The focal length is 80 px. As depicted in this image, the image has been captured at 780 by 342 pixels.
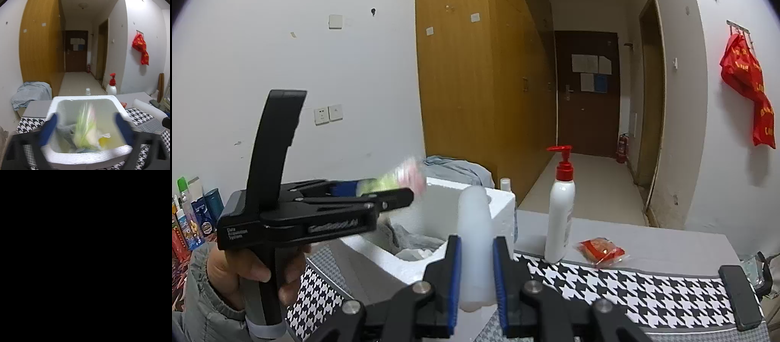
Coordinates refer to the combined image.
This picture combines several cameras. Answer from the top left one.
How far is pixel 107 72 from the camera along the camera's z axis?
1.99m

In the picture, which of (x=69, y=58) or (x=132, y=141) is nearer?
(x=132, y=141)

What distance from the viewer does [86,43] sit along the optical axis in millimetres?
3420

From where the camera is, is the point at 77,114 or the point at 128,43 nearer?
the point at 77,114

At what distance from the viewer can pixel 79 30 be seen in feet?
10.20

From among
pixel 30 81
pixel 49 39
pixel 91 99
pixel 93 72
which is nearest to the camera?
pixel 91 99

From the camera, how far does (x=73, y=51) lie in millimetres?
3476

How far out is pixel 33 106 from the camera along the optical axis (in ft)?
1.31

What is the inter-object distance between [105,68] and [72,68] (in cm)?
208.8

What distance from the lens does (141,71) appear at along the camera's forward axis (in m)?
1.35

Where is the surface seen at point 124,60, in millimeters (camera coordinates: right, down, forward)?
(699, -443, 1257)

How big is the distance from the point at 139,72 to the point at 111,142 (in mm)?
1621

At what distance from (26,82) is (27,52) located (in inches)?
21.46

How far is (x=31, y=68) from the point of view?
114.7 centimetres

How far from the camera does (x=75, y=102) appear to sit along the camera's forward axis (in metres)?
0.21

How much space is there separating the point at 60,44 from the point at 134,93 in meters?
2.47

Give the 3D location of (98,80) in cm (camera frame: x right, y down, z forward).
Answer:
(52.0, -17.4, 295.5)
